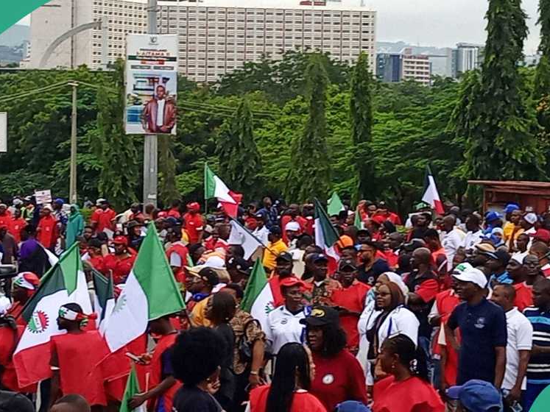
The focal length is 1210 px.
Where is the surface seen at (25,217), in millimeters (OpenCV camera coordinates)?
(-5534, 253, 26765)

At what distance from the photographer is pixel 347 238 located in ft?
50.1

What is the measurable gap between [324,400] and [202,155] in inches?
1941

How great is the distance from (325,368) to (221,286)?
2843 millimetres

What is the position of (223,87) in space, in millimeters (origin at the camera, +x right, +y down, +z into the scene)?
(-3294, -7553, 77232)

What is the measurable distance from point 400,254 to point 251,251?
2637 mm

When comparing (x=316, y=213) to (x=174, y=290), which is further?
(x=316, y=213)

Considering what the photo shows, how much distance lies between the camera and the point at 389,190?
41.6 metres

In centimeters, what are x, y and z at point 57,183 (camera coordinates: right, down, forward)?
(-1019, -105, 5644)

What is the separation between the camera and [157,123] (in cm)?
2847

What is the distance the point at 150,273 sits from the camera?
809 centimetres

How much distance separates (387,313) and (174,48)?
67.2ft

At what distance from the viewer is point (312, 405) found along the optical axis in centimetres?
594

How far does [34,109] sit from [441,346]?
5328cm

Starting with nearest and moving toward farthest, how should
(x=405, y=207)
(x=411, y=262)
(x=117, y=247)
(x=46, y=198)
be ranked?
(x=411, y=262) < (x=117, y=247) < (x=46, y=198) < (x=405, y=207)

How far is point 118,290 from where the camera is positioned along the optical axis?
1052 cm

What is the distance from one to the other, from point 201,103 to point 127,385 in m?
52.4

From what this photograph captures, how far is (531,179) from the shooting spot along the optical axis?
3542 centimetres

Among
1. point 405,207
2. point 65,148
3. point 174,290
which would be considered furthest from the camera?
point 65,148

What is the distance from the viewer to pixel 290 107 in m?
58.0

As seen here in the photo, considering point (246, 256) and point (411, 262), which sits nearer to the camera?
point (411, 262)

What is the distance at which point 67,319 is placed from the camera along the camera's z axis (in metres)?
8.01

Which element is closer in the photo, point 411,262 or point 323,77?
point 411,262
